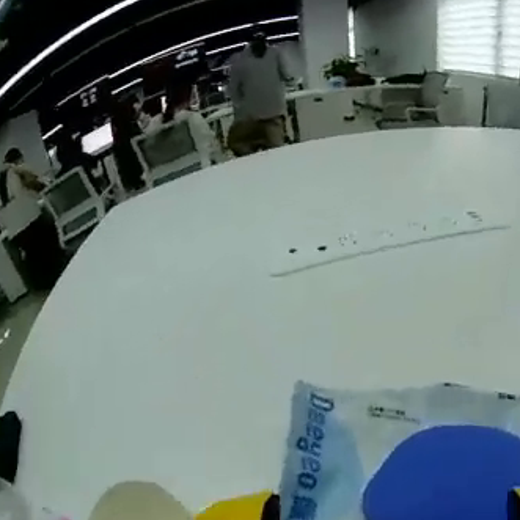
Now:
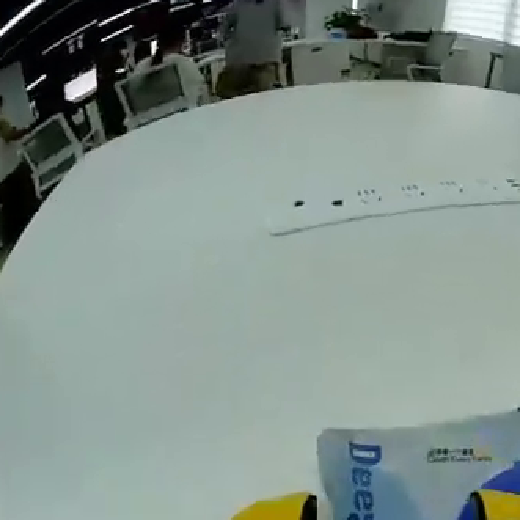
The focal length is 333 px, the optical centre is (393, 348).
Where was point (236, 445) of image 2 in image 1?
[237, 415]
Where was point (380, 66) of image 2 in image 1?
[382, 111]
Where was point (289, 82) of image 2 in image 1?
[295, 133]
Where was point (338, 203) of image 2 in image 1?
[323, 248]
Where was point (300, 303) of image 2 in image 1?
[290, 321]
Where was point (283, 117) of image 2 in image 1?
[285, 174]
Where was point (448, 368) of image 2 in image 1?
[394, 359]
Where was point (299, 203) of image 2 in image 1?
[292, 250]
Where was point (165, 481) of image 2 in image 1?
[184, 442]
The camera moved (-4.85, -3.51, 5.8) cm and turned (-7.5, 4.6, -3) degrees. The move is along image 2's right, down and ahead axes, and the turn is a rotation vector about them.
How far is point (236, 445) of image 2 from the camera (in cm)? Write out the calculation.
In image 1: (237, 415)
Lens distortion: too large to triangulate
Depth ≈ 14.7 cm
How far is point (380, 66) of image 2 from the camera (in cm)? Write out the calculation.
In image 1: (382, 111)
Lens distortion: too large to triangulate
Depth ≈ 217.7 cm
